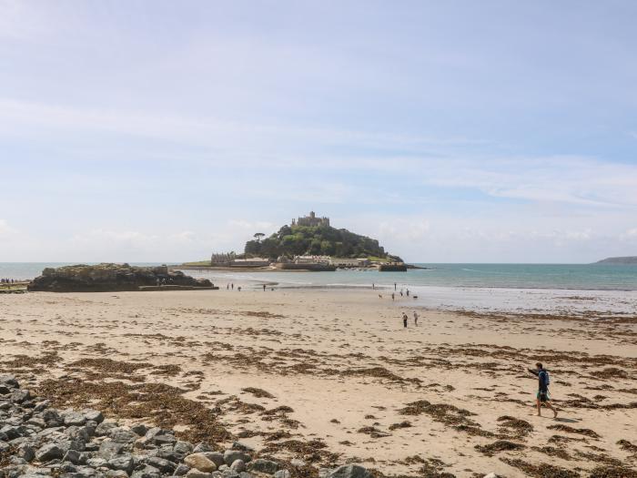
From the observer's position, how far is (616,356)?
866 inches

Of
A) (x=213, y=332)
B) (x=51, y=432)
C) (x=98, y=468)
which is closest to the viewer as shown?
(x=98, y=468)

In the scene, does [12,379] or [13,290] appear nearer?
[12,379]

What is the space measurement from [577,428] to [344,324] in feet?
68.0

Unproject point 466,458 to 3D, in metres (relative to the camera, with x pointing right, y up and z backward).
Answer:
(2.90, -4.31, -9.16)

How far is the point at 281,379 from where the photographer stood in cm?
1522

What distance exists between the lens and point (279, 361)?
18.0m

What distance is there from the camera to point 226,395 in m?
13.0

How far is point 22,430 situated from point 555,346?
24212 millimetres

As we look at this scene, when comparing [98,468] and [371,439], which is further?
[371,439]

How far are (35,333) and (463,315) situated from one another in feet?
102

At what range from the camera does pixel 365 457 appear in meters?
9.09

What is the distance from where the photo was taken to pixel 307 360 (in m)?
18.6

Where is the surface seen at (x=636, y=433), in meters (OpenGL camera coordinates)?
(7.40, -4.53, -10.84)

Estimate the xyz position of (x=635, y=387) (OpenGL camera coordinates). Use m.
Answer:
(10.59, -4.95, -15.56)

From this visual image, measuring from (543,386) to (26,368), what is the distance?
15.8 metres

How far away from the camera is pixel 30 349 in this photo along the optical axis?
18.5 m

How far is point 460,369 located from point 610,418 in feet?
20.0

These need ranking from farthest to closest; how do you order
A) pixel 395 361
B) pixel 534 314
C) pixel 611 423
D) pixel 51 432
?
1. pixel 534 314
2. pixel 395 361
3. pixel 611 423
4. pixel 51 432

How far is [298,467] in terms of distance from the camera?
8352 millimetres

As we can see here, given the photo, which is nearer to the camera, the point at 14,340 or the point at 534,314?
the point at 14,340

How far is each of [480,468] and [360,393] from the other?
5.29m

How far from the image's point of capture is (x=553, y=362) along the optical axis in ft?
65.2
